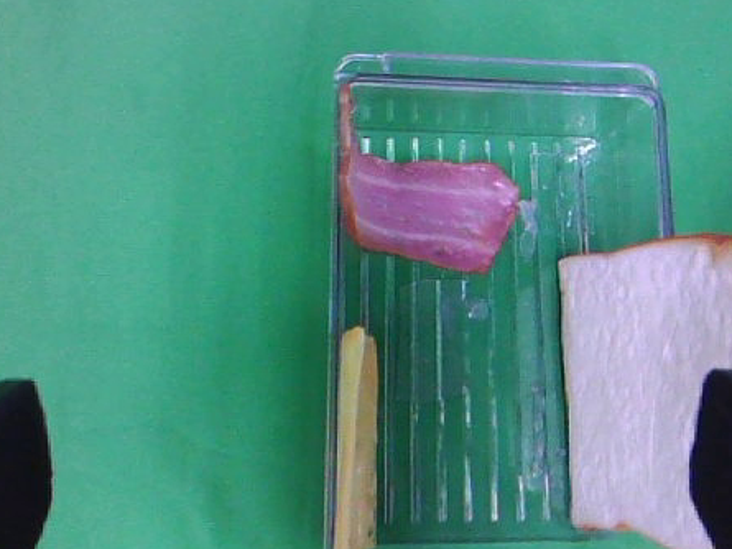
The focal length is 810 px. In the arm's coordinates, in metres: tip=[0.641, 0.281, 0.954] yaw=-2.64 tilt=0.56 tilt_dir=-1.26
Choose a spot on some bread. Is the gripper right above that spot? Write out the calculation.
Bread: at (667, 311)
Going straight down, the gripper lands at: (292, 391)
Offset right in the image: about 0.123 m
Offset up in the image: about 0.031 m
Image right, in the arm's axes = (cos(yaw), sin(yaw)) = (cos(-2.64), sin(-2.64)) = (-0.877, -0.481)
Image up, in the arm's axes = (-sin(yaw), cos(yaw)) = (0.481, -0.877)
Move = offset right * image right + offset up * image up = 0.123 * (-0.877, -0.481) + 0.031 * (0.481, -0.877) = (-0.093, -0.086) m
Target = tip + move = (0.641, 0.281) + (-0.093, -0.086) = (0.548, 0.195) m
Distance to move = sqrt((-0.093)^2 + (-0.086)^2) = 0.127 m
Lined up (within 0.02 m)? 0.127 >= 0.02, so no
